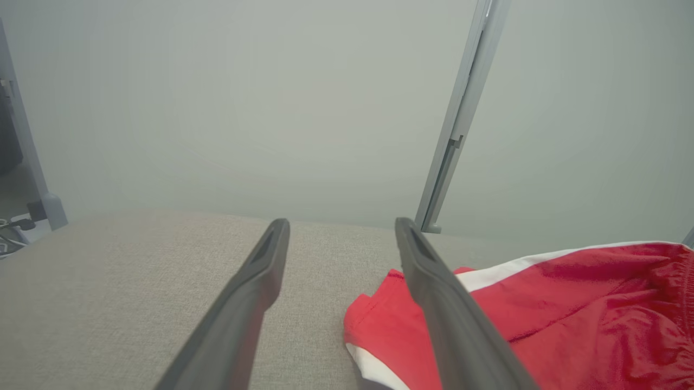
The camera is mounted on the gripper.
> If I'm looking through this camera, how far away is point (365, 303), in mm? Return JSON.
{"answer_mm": 259}
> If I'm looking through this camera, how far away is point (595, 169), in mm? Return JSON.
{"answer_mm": 742}
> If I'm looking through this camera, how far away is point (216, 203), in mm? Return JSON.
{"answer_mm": 691}
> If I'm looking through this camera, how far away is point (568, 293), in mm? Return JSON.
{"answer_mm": 276}
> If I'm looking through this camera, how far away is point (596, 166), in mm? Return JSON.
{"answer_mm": 738}
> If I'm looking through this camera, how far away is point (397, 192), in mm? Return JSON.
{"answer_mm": 732}
